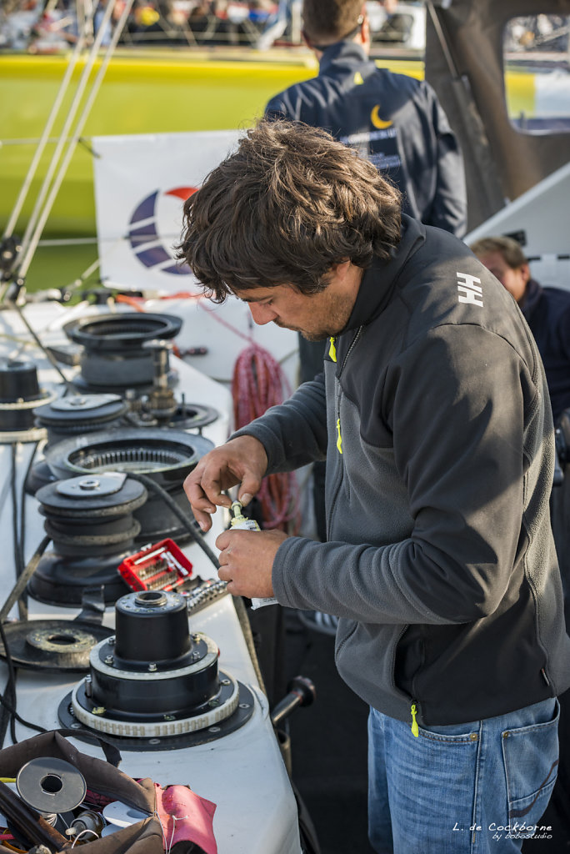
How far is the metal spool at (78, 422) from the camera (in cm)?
228.5
